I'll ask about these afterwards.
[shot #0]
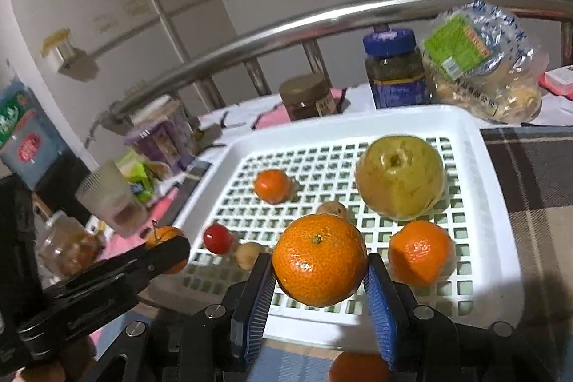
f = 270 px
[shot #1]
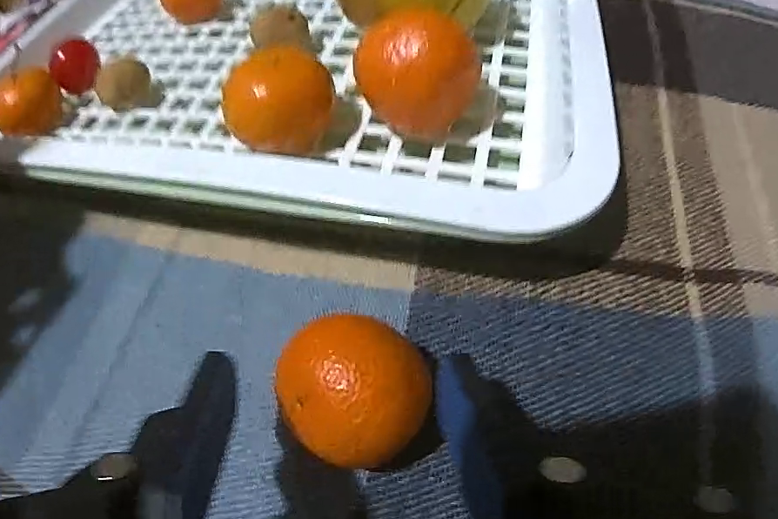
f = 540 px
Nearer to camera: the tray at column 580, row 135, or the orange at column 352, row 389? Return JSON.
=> {"result": "orange"}
